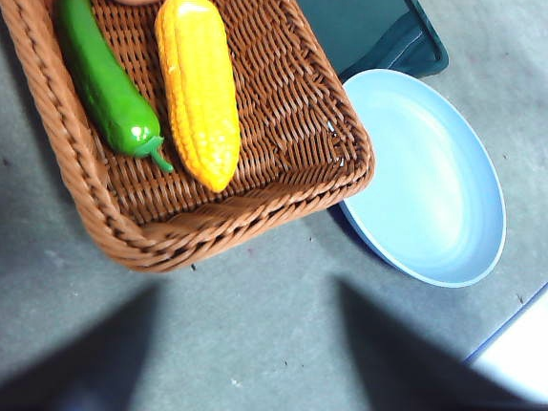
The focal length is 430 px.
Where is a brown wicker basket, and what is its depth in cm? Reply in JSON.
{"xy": [306, 158], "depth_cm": 32.2}
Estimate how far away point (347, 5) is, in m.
0.460
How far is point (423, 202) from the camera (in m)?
0.398
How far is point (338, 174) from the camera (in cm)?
29.2
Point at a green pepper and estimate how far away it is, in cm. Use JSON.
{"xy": [124, 117], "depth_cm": 25.0}
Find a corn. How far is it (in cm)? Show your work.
Pixel: (190, 31)
Edge pixels: (167, 97), (234, 86)
Size in the image = √((234 − 167)² + (97 − 86)²) = 68 px
Real size ≈ 4.3 cm
Distance from the camera = focal length × real size ÷ size in the image = 430 × 4.3 ÷ 68 = 27.2 cm
